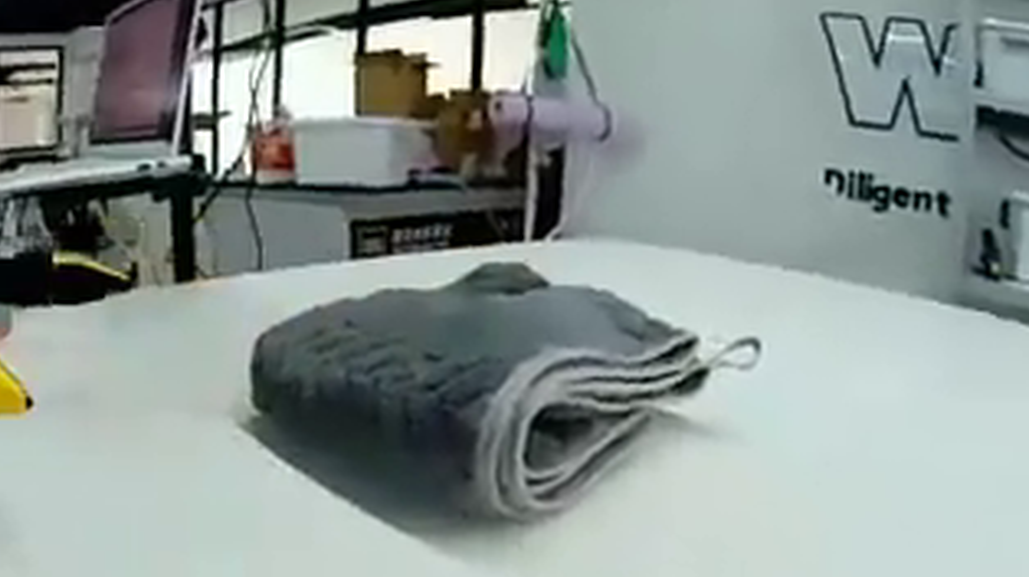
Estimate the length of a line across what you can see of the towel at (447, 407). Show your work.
Real size: about 22.2 cm
Edge pixels: (296, 446), (706, 341)
Size in pixels = sqrt((706 - 296)^2 + (446 - 341)^2) = 423 px
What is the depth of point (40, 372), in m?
0.430
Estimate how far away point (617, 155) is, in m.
2.932
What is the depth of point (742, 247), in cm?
273.8
